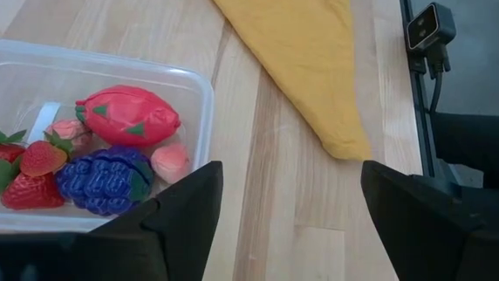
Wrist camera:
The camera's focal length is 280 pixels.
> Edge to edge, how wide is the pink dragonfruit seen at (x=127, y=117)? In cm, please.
Roughly 4.5 cm.
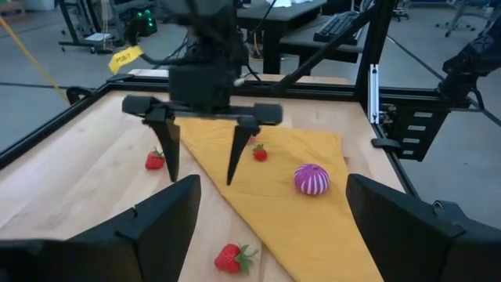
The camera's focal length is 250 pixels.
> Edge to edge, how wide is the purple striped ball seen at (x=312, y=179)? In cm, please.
Roughly 5.4 cm.
